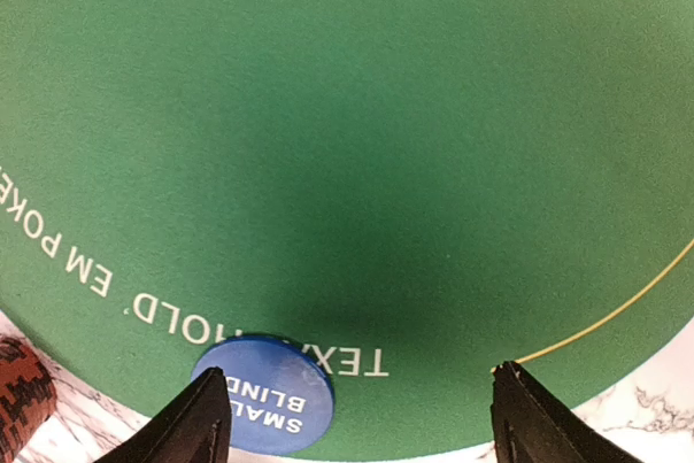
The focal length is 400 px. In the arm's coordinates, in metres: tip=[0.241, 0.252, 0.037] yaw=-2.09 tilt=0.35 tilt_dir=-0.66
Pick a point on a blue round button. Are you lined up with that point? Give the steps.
Blue round button: pixel (264, 409)
Where the gripper would land: (358, 347)
Error right in the image ≈ -0.032 m
Error up in the image ≈ -0.023 m
Image right, in the arm's axes = (cos(yaw), sin(yaw)) = (cos(-2.09), sin(-2.09)) = (-0.496, -0.868)
Image up, in the arm's axes = (-sin(yaw), cos(yaw)) = (0.868, -0.496)
Move = error right × image right + error up × image up = -0.032 × (-0.496, -0.868) + (-0.023) × (0.868, -0.496) = (-0.004, 0.039) m
New position = tip + move = (0.241, 0.252) + (-0.004, 0.039) = (0.237, 0.291) m
Distance to move = √((-0.004)² + 0.039²) = 0.039 m
Lined up (within 0.02 m)? 0.039 ≥ 0.02, so no
